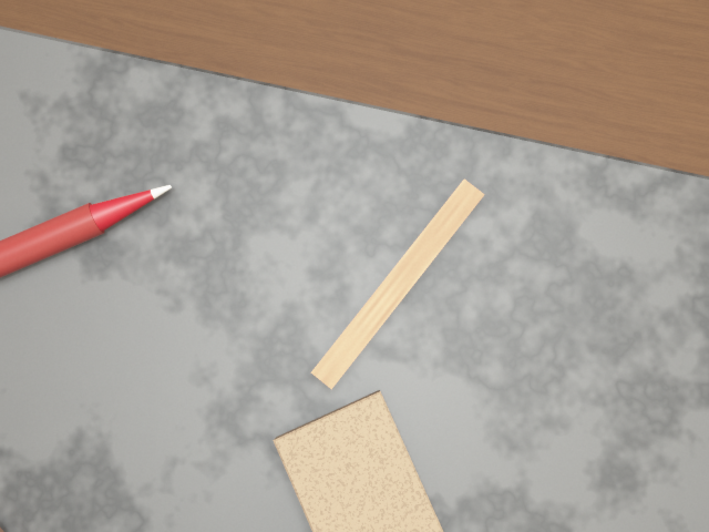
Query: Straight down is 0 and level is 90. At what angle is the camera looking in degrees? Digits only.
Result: 7
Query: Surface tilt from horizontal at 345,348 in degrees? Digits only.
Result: 0
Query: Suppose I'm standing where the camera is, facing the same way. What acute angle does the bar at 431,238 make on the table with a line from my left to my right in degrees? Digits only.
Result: 52
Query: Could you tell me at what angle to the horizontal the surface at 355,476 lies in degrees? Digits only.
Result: 0
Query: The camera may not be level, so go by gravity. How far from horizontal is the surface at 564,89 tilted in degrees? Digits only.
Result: 0
